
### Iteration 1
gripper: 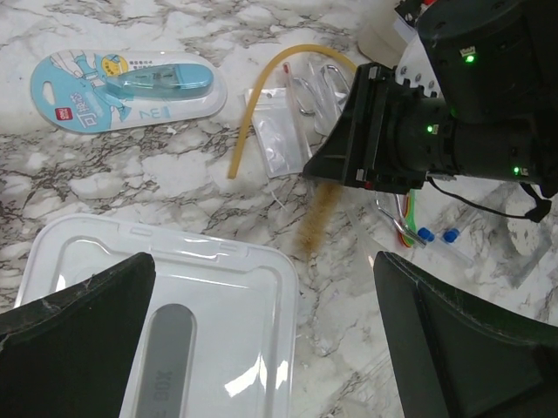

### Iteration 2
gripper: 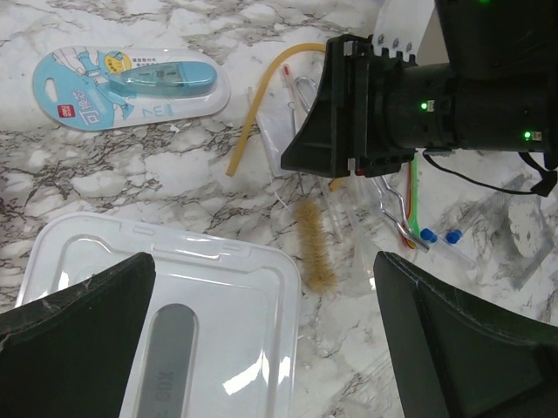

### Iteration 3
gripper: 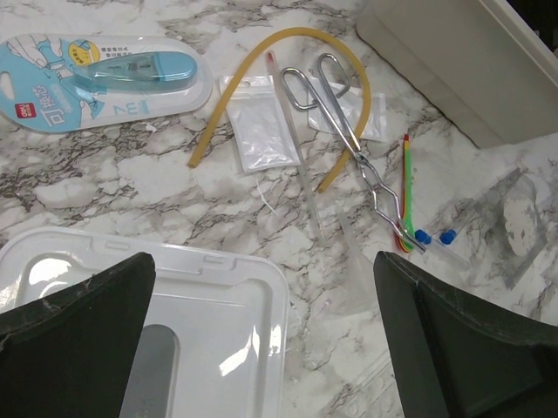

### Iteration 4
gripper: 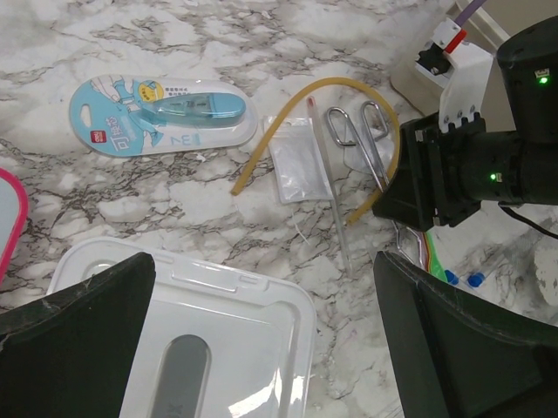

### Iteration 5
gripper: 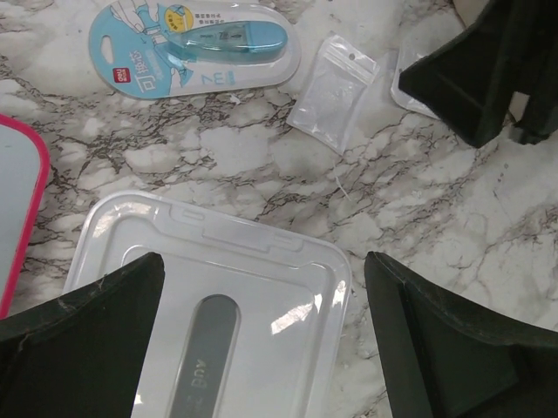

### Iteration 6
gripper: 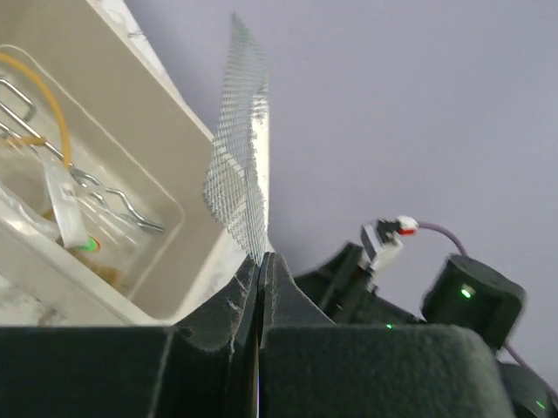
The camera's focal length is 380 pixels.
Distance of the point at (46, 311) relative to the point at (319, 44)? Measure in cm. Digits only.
46.3
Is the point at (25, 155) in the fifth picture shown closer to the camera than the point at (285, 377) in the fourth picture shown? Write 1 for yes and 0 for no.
1
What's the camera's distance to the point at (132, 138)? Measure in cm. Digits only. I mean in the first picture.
33.6
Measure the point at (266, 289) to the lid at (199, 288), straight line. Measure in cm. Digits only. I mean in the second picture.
6.0
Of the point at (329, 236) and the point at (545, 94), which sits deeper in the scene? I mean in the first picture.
point at (329, 236)
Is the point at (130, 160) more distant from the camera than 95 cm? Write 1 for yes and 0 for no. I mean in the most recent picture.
0
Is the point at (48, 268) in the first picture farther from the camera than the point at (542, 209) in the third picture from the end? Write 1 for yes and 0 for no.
0
